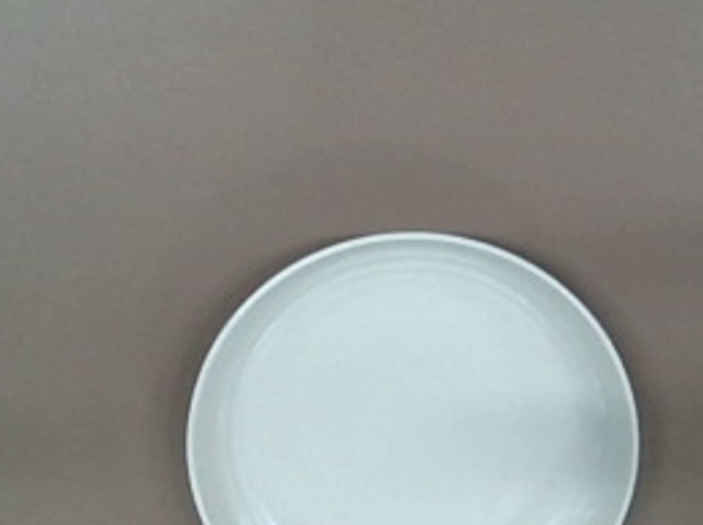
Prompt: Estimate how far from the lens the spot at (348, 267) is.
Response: Roughly 17.9 in.

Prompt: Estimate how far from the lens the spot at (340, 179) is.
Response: Roughly 18.0 in.

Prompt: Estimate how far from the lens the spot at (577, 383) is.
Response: Roughly 18.1 in.

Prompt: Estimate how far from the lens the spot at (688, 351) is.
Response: Roughly 18.2 in.

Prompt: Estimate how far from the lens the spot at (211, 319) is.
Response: Roughly 18.7 in.

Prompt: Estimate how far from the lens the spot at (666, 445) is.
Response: Roughly 18.6 in.

